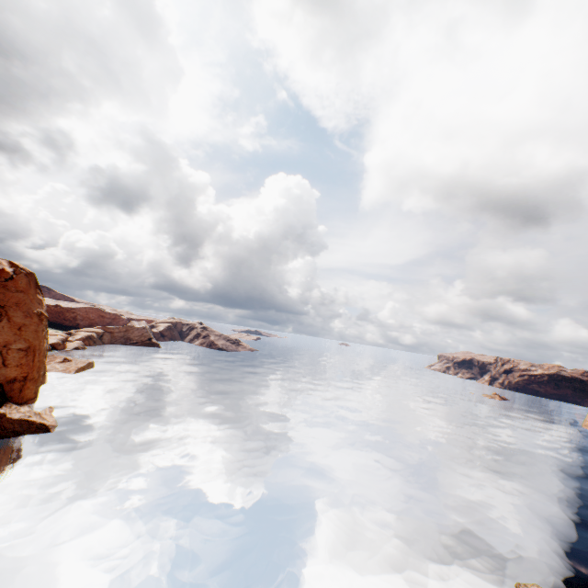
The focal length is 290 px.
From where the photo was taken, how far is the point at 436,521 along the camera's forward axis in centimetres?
2769

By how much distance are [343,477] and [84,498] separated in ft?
81.7

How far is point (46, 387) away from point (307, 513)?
48.7 metres

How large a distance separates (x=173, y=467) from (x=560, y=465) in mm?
59621

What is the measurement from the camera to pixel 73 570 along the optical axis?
17547mm

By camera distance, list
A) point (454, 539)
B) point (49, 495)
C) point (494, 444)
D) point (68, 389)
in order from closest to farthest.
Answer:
point (49, 495), point (454, 539), point (68, 389), point (494, 444)

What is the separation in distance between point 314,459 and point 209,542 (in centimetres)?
1810

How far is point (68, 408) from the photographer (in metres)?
41.7

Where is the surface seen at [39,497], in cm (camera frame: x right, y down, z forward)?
(-2014, 1607, 2322)

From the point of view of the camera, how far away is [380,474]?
117ft

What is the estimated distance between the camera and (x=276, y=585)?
60.7 feet

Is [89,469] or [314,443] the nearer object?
[89,469]

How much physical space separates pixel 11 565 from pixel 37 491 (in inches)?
306

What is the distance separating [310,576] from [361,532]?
6937 millimetres

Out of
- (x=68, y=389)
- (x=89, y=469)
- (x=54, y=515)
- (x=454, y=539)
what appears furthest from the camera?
(x=68, y=389)

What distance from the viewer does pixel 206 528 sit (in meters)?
22.5

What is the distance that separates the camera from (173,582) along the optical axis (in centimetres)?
1772

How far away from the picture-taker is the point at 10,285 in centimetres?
4038

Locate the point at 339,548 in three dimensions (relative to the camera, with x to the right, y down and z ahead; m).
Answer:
(3.48, 19.45, 22.52)

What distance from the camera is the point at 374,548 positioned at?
2297 centimetres

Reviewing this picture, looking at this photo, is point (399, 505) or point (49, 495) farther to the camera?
point (399, 505)

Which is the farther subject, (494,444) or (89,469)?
(494,444)

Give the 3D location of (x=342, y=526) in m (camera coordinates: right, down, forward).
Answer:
(4.10, 19.80, 25.00)
